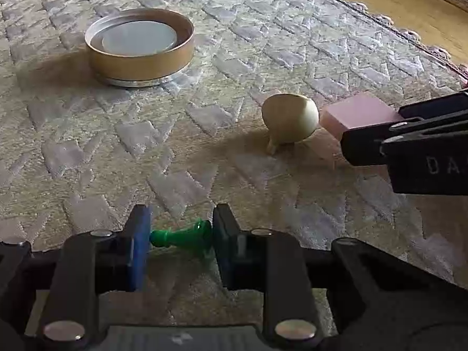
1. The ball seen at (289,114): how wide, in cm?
Best guess: 2.9 cm.
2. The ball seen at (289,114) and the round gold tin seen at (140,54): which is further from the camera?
That's the round gold tin.
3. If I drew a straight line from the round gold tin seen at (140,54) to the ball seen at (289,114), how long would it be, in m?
My estimate is 0.105 m.
